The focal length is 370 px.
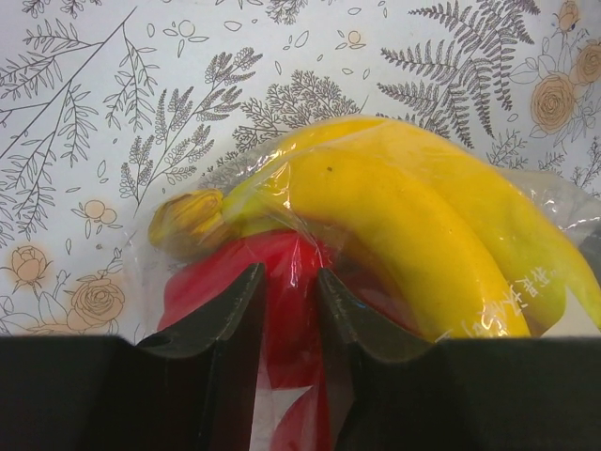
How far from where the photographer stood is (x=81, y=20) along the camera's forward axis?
0.18 metres

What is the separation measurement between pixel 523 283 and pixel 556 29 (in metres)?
0.23

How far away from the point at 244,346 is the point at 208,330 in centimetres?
1.4

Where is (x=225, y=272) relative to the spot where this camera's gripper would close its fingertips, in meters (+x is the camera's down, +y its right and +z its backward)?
(0.001, -0.028, -0.011)

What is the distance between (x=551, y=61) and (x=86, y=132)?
30.2 cm

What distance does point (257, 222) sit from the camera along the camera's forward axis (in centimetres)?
16.1

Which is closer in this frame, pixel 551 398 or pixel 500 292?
pixel 551 398

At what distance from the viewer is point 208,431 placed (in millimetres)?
64

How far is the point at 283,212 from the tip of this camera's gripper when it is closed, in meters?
0.03

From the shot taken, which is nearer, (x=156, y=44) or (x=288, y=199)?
(x=288, y=199)

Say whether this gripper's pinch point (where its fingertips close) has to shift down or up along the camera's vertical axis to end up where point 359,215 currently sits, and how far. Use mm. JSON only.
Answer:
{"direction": "up", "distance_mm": 23}

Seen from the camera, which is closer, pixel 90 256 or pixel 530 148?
pixel 90 256

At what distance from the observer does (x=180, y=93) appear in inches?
7.69

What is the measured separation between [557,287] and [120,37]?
21.8 centimetres

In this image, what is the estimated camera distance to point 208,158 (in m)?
0.21

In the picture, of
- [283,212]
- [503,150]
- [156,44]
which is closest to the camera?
[283,212]

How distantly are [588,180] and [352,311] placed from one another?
0.29m

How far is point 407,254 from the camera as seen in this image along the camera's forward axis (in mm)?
125

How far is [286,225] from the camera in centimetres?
15.4

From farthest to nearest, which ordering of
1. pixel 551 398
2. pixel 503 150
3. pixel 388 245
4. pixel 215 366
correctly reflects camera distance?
pixel 503 150, pixel 388 245, pixel 215 366, pixel 551 398

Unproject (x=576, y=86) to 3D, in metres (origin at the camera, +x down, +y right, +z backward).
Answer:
(-0.103, 0.205, -0.264)

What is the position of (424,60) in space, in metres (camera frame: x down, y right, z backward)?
(-0.105, 0.082, -0.229)

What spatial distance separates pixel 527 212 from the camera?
137mm

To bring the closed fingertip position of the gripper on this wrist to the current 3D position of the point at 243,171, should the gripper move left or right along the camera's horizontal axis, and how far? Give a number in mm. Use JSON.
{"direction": "left", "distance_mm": 27}

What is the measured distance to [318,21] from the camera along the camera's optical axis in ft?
0.68

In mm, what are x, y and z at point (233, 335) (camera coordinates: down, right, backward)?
(23, -13, -78)

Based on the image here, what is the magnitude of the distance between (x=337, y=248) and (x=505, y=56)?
200mm
